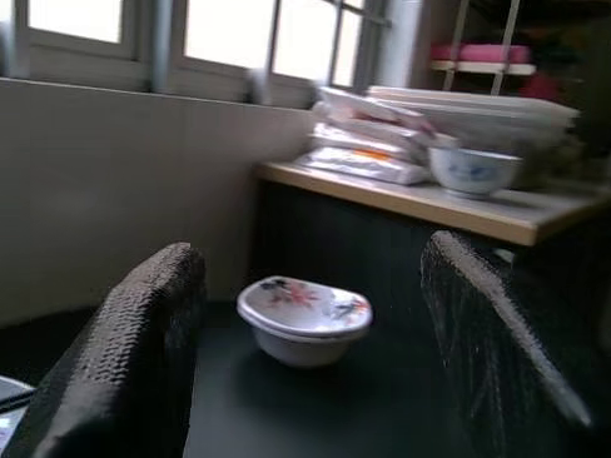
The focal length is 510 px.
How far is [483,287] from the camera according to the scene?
0.077 metres

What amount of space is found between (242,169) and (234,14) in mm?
258

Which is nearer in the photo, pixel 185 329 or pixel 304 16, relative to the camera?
pixel 185 329

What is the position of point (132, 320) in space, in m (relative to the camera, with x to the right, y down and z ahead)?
(-0.023, 0.012, 0.066)

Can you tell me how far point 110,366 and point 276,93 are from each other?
888 mm

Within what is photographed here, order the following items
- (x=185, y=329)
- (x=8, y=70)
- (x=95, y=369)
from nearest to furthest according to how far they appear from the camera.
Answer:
(x=95, y=369), (x=185, y=329), (x=8, y=70)

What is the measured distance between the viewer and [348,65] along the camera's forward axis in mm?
1075

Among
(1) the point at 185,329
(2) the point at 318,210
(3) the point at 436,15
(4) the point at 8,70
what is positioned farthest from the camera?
(3) the point at 436,15

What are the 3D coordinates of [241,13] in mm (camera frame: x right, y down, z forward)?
(-106, -353, 819)

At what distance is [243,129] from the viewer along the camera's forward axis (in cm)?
76.0

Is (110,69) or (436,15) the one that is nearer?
(110,69)

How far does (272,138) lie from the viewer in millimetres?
815

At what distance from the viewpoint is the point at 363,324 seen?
51.4 cm

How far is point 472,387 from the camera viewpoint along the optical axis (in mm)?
79

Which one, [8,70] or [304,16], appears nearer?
[8,70]

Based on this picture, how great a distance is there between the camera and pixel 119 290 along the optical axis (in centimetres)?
7.4

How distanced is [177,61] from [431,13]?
0.654m

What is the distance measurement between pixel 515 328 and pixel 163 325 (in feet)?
0.155

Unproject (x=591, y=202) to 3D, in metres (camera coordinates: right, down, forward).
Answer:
(0.456, -0.044, 0.843)

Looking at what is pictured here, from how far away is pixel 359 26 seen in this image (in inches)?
42.16

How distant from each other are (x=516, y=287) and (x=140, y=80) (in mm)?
708

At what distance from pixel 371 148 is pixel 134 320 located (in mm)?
755

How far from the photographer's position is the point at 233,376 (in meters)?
0.502
